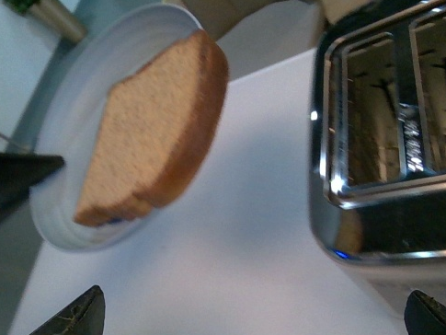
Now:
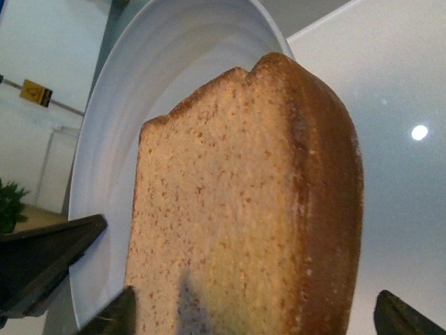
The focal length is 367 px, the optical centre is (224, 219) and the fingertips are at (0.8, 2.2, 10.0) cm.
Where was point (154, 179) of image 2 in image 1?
[119, 110]
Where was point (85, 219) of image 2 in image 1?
[49, 157]
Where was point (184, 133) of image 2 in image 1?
[145, 77]
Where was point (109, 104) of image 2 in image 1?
[76, 91]
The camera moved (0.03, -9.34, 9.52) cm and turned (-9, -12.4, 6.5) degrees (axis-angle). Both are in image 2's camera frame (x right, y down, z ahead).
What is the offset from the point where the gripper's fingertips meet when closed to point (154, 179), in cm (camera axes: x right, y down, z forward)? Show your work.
Match in image 1: (119, 110)
Lens distortion: small
Corrected for the turn = (119, 110) rotated by (9, 12.4, -6.5) degrees = (183, 58)
Disparity in y = 58 − 179 = -121 px
Pixels from centre = 58 − 219 = -161 px
Depth = (focal length × move down − pixels from centre × move ahead) / disparity = (367 × (-9.34) − (-161) × 9.52) / (-121) = (-3427.78 − (-1532.72)) / (-121) = -1895.06 / (-121) = 15.7 cm
Right of the camera = (x − centre x) × depth / focal length = (154 − 224) × 15.7 / 367 = -3.0 cm
Down from the camera = (y − centre y) × depth / focal length = (179 − 219) × 15.7 / 367 = -1.7 cm
From the fingertips = (right, down, depth) − fingertips = (-3.0, -1.7, 15.7) − (0.8, 2.2, 10.0) = (-3.8, -3.9, 5.7) cm
Between the fingers? no
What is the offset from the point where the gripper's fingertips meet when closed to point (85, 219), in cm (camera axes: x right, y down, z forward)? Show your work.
Match in image 1: (49, 157)
Lens distortion: small
Corrected for the turn = (49, 157) rotated by (9, 12.4, -6.5) degrees = (126, 118)
Disparity in y = 118 − 219 = -101 px
Pixels from centre = 118 − 219 = -101 px
Depth = (focal length × move down − pixels from centre × move ahead) / disparity = (367 × (-9.34) − (-101) × 9.52) / (-101) = (-3427.78 − (-961.52)) / (-101) = -2466.26 / (-101) = 24.4 cm
Right of the camera = (x − centre x) × depth / focal length = (85 − 224) × 24.4 / 367 = -9.2 cm
Down from the camera = (y − centre y) × depth / focal length = (219 − 219) × 24.4 / 367 = 0.0 cm
From the fingertips = (right, down, depth) − fingertips = (-9.2, 0.0, 24.4) − (0.8, 2.2, 10.0) = (-10.0, -2.2, 14.4) cm
Between the fingers? no
